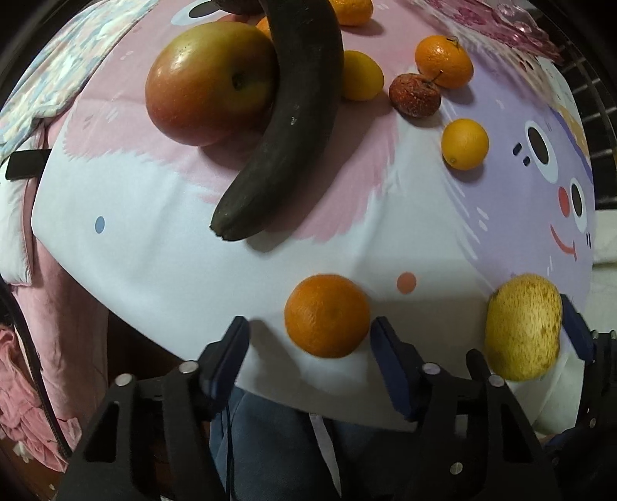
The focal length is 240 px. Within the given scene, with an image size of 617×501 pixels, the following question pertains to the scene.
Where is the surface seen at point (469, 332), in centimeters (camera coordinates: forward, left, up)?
(13.0, -11.2, -4.8)

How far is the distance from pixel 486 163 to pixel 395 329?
13.6cm

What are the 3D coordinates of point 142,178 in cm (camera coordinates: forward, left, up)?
(12.2, 10.8, 5.5)

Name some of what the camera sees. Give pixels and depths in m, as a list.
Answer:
- cartoon-print tablecloth (154, 251): 0.124 m
- mandarin (327, 315): 0.096 m

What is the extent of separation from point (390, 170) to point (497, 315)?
111mm

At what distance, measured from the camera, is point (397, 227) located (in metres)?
0.126

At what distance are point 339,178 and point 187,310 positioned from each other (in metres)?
0.115

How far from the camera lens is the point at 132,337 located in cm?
61.9

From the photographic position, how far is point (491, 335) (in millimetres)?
111

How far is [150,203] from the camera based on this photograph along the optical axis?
123 mm

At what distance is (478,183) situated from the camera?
0.411 ft

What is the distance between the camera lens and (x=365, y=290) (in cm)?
12.7

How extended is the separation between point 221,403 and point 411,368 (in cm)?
7.0

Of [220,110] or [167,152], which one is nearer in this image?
[220,110]

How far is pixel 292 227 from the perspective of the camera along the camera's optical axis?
4.92 inches

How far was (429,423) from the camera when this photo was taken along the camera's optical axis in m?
0.049

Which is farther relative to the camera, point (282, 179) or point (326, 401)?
point (326, 401)

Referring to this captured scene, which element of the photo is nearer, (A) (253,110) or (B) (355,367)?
(A) (253,110)
